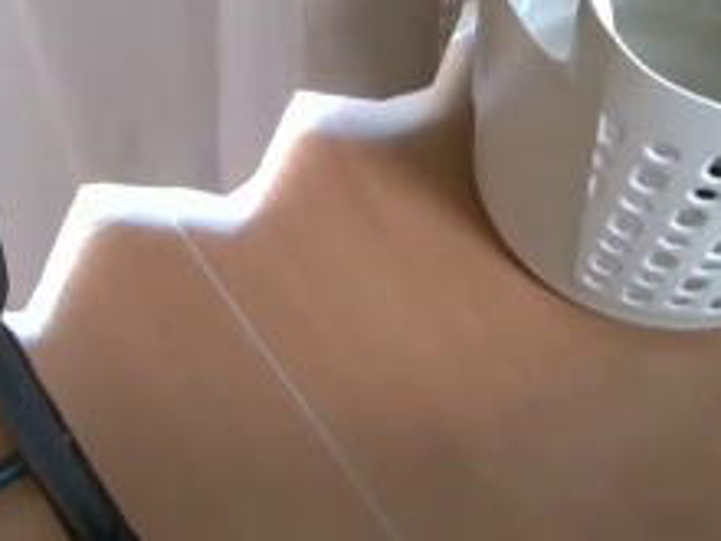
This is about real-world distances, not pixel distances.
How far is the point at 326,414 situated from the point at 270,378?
5.3 centimetres

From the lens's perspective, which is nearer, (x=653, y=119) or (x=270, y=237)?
(x=653, y=119)

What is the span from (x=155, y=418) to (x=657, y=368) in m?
0.40

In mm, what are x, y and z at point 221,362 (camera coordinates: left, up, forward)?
(110, -72, 846)

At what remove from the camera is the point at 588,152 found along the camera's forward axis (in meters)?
0.67

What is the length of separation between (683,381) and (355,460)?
268 mm

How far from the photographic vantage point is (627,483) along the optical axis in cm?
81.3

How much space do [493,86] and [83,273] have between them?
36.7 centimetres

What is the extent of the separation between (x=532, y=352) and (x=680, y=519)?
6.56 inches

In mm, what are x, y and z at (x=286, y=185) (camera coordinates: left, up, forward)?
(64, 74, 931)

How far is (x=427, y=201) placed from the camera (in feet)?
3.05

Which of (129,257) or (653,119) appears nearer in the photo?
(653,119)

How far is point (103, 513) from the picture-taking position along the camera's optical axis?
751mm

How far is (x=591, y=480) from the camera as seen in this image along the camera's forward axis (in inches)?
32.00

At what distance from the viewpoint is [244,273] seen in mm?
887

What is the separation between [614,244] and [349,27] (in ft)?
0.93

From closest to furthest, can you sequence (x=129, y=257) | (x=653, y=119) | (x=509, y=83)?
(x=653, y=119), (x=509, y=83), (x=129, y=257)

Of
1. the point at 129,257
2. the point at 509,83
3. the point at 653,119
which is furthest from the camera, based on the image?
the point at 129,257

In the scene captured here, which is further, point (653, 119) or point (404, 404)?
point (404, 404)

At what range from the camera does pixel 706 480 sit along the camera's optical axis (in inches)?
32.16

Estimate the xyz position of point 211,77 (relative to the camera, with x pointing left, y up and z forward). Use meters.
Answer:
(0.105, 0.136, 0.752)

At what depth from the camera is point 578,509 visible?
0.80 metres

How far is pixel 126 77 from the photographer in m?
0.76
